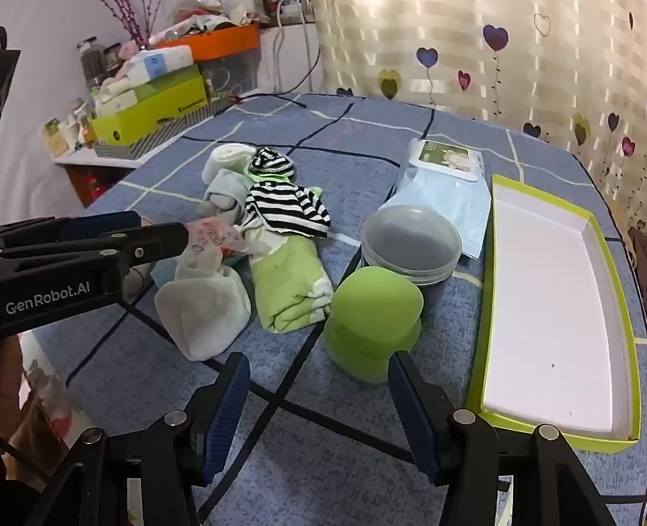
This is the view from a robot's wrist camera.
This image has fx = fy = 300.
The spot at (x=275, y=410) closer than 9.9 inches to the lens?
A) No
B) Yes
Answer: B) Yes
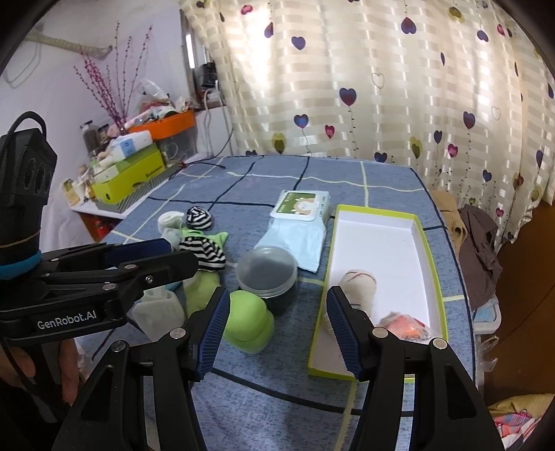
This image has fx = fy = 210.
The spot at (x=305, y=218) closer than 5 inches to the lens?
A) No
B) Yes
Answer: A) No
